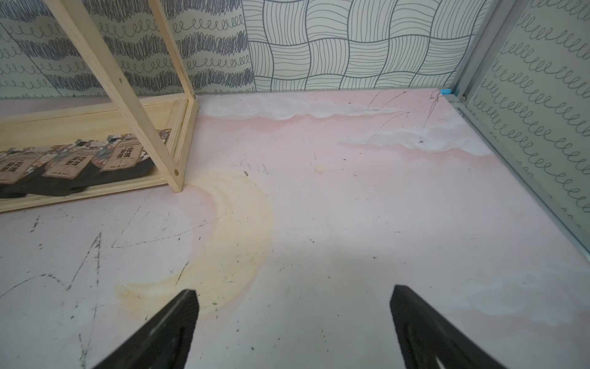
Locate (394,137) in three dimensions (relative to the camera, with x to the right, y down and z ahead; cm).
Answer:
(14.1, -5.5, 28.4)

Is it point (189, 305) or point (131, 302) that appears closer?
point (189, 305)

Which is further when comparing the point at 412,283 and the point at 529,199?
the point at 529,199

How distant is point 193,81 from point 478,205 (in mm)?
479

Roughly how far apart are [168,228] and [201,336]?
0.101m

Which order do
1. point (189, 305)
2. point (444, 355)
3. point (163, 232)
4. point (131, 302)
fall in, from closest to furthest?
point (444, 355), point (189, 305), point (131, 302), point (163, 232)

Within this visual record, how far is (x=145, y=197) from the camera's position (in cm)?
23.2

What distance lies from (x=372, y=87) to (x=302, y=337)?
406mm

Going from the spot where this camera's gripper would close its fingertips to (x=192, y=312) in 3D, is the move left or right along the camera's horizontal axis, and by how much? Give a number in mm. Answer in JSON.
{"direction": "left", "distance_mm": 45}

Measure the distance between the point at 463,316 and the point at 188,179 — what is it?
283mm

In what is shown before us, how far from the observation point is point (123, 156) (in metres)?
0.243

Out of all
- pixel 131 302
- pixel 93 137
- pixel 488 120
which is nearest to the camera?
pixel 131 302

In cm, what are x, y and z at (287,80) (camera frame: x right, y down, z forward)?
(-0.9, -17.9, 39.6)

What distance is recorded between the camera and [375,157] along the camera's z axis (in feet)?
0.856

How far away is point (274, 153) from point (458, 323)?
22.9 cm

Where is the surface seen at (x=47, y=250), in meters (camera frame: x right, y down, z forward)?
(-0.233, 0.062, 0.196)

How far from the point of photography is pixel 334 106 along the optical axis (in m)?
0.338

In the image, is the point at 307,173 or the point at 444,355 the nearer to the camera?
the point at 444,355

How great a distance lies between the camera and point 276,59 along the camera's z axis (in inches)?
14.65

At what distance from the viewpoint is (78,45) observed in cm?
13.5

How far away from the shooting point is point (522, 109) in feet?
0.980

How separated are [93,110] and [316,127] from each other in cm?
33.7

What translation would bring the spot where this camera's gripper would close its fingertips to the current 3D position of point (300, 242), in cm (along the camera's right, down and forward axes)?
(0.7, 0.4, 9.8)

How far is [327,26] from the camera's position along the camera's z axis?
33.7 centimetres

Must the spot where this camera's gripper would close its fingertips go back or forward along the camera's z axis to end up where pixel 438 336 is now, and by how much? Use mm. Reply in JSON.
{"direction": "back", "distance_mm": 29}

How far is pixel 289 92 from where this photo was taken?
1.307 ft

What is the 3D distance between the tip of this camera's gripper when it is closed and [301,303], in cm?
7.7
